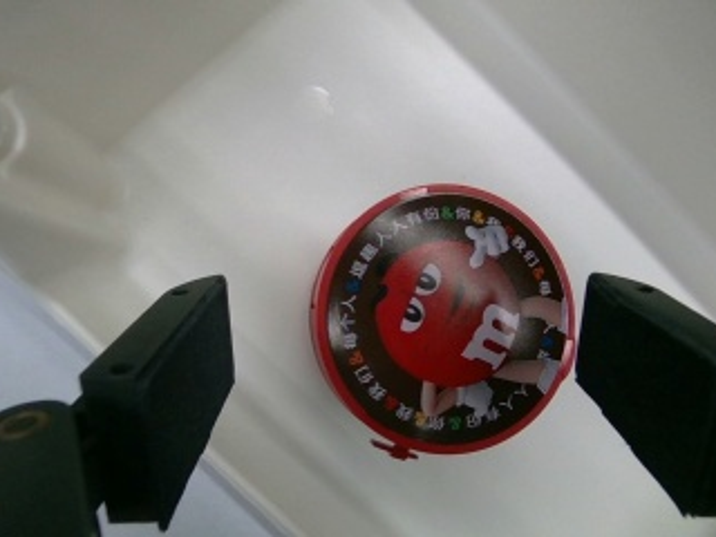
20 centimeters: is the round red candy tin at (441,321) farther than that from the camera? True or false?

false

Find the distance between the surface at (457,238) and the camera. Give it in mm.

I'd estimate 116 millimeters.

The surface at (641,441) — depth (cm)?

It's about 8 centimeters away.

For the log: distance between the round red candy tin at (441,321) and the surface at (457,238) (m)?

Somewhere around 0.02 meters.

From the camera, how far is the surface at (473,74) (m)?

0.21 meters from the camera.

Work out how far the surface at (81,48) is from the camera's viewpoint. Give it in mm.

Around 132 millimeters.

